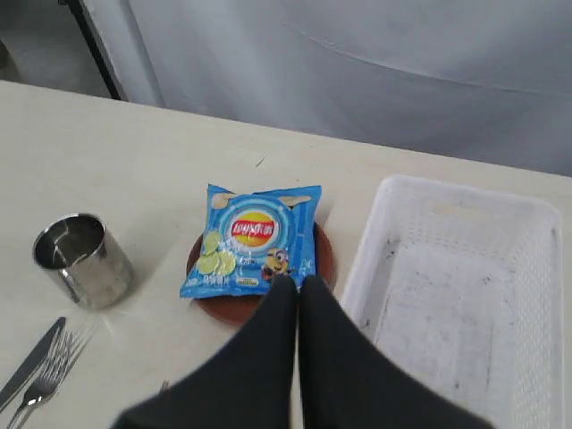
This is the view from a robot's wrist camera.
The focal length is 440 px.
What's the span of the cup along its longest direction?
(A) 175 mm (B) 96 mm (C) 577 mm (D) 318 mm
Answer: B
